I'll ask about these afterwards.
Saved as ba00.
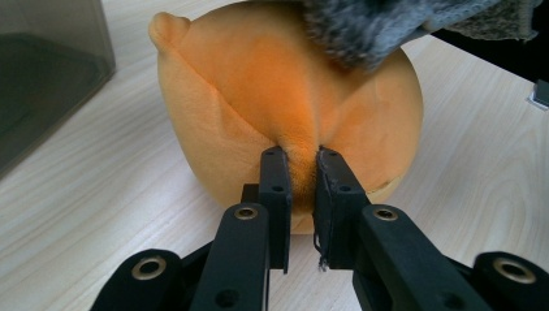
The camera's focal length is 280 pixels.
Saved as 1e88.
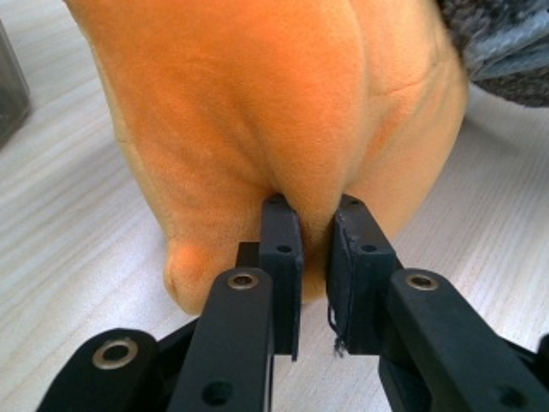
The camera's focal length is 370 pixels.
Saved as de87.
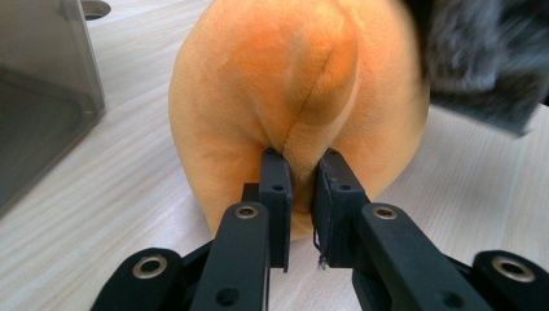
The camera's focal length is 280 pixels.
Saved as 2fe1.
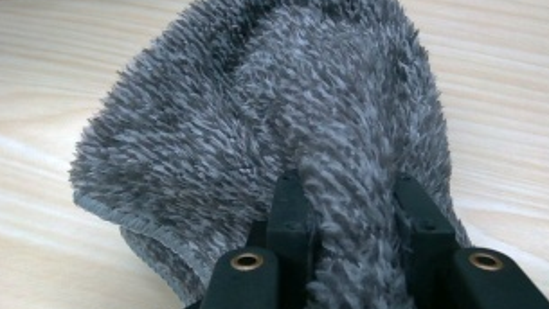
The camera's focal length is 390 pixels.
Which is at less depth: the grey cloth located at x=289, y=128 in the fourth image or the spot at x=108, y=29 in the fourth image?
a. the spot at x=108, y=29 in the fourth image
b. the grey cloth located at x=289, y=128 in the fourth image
b. the grey cloth located at x=289, y=128 in the fourth image
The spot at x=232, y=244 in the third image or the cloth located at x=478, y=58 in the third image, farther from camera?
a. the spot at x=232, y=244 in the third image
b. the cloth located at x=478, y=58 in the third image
b. the cloth located at x=478, y=58 in the third image
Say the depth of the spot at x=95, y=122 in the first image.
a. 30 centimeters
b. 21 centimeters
b. 21 centimeters
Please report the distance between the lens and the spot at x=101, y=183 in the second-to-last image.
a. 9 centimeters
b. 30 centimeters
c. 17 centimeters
c. 17 centimeters
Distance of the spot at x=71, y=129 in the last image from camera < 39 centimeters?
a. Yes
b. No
a. Yes
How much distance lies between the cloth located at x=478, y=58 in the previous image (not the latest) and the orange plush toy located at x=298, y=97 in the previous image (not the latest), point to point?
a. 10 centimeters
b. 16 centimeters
a. 10 centimeters
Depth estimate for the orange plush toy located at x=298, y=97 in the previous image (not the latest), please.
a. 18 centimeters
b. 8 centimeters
b. 8 centimeters
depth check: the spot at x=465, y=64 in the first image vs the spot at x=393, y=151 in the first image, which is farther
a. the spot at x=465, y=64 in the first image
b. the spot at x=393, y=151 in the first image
a. the spot at x=465, y=64 in the first image
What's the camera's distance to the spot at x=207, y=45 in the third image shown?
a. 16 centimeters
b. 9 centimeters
b. 9 centimeters
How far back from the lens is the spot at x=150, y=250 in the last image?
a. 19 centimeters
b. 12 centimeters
b. 12 centimeters
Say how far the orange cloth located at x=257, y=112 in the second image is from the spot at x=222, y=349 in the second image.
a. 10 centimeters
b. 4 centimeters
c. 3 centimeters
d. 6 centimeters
d. 6 centimeters
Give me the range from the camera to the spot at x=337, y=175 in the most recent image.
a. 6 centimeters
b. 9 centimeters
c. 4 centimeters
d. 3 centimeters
b. 9 centimeters
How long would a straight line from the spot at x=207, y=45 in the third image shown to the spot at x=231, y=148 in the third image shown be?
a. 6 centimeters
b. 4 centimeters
b. 4 centimeters
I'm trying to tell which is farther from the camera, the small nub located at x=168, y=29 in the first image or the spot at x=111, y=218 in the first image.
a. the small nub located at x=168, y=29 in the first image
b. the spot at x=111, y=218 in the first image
b. the spot at x=111, y=218 in the first image
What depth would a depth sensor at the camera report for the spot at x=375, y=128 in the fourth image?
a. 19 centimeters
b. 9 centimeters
b. 9 centimeters
